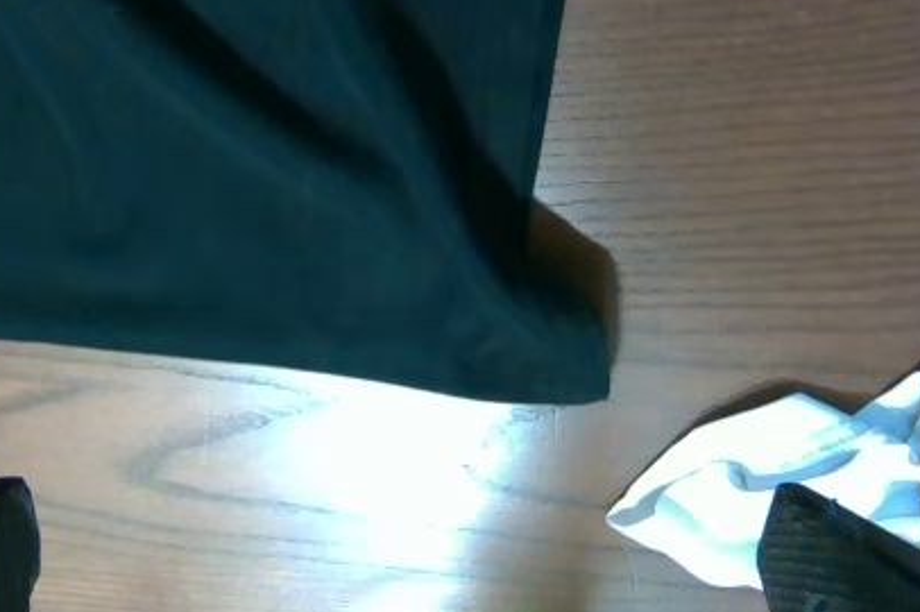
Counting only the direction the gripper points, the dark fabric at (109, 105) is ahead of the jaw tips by 17.2 cm.
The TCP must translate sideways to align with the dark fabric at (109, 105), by 9.6 cm to the left.
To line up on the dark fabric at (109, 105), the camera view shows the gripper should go up.
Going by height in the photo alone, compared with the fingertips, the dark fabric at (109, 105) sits higher.
